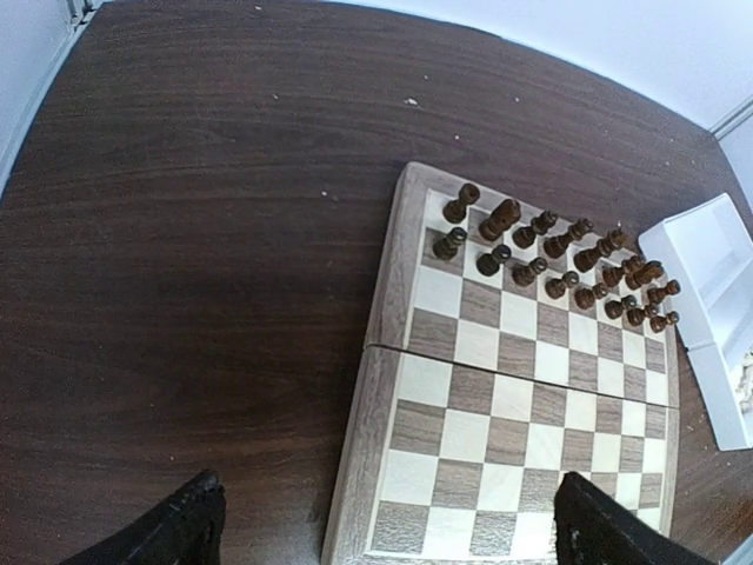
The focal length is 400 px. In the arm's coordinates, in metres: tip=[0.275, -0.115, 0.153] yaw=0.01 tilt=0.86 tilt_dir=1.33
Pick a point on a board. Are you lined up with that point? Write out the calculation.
Board: pixel (495, 389)
Where the gripper would land if it went straight down: (326, 471)
Offset right in the picture ≈ 0.102 m
Offset up in the picture ≈ 0.051 m
Picture right, in the arm's axes = (cos(yaw), sin(yaw)) = (cos(0.01), sin(0.01)) = (1.000, 0.010)
Picture up, in the arm's axes = (-sin(yaw), cos(yaw)) = (-0.010, 1.000)
Move = offset right × picture right + offset up × picture up = 0.102 × (1.000, 0.010) + 0.051 × (-0.010, 1.000) = (0.101, 0.052) m
Goal = tip + move = (0.275, -0.115) + (0.101, 0.052) = (0.376, -0.063) m
Length of the move = √(0.101² + 0.052²) = 0.114 m
Lined up (within 0.02 m)? 0.114 ≥ 0.02, so no
